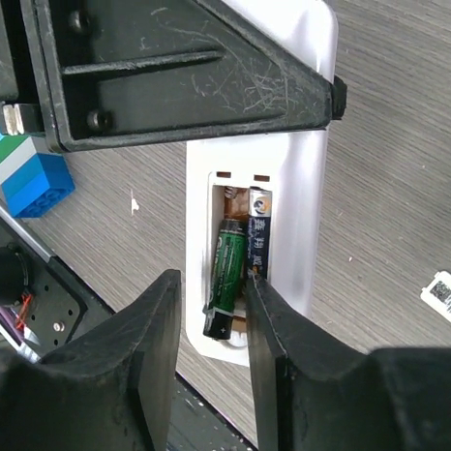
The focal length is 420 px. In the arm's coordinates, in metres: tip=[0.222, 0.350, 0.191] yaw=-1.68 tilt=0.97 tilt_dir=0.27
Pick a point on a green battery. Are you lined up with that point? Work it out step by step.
Green battery: pixel (227, 261)
Spot straight below the gripper: (214, 280)
Gap right in the picture ≈ 0.005 m
Gap up in the picture ≈ 0.008 m
Picture right, in the arm's axes = (cos(yaw), sin(yaw)) = (cos(-1.68), sin(-1.68)) = (-0.109, -0.994)
Picture up, in the arm's axes = (-sin(yaw), cos(yaw)) = (0.994, -0.109)
Move = gap right * picture right + gap up * picture up = 0.005 * (-0.109, -0.994) + 0.008 * (0.994, -0.109) = (0.007, -0.006) m
New position = tip + move = (0.222, 0.350) + (0.007, -0.006) = (0.229, 0.344) m
Length of the move = sqrt(0.007^2 + (-0.006)^2) = 0.009 m
Lined up (within 0.02 m)? 0.009 < 0.02, so yes
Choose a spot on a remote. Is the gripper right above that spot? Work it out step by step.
Remote: pixel (300, 184)
Spot straight below the gripper: (214, 280)
Gap right in the picture ≈ 0.032 m
Gap up in the picture ≈ 0.034 m
Picture right, in the arm's axes = (cos(yaw), sin(yaw)) = (cos(-1.68), sin(-1.68)) = (-0.109, -0.994)
Picture up, in the arm's axes = (-sin(yaw), cos(yaw)) = (0.994, -0.109)
Move = gap right * picture right + gap up * picture up = 0.032 * (-0.109, -0.994) + 0.034 * (0.994, -0.109) = (0.030, -0.036) m
New position = tip + move = (0.222, 0.350) + (0.030, -0.036) = (0.252, 0.314) m
Length of the move = sqrt(0.030^2 + (-0.036)^2) = 0.047 m
Lined up (within 0.02 m)? 0.047 >= 0.02, so no
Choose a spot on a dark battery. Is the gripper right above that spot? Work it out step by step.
Dark battery: pixel (259, 232)
Spot straight below the gripper: (214, 280)
Gap right in the picture ≈ 0.017 m
Gap up in the picture ≈ 0.018 m
Picture right, in the arm's axes = (cos(yaw), sin(yaw)) = (cos(-1.68), sin(-1.68)) = (-0.109, -0.994)
Picture up, in the arm's axes = (-sin(yaw), cos(yaw)) = (0.994, -0.109)
Move = gap right * picture right + gap up * picture up = 0.017 * (-0.109, -0.994) + 0.018 * (0.994, -0.109) = (0.016, -0.019) m
New position = tip + move = (0.222, 0.350) + (0.016, -0.019) = (0.238, 0.331) m
Length of the move = sqrt(0.016^2 + (-0.019)^2) = 0.025 m
Lined up (within 0.02 m)? 0.025 >= 0.02, so no
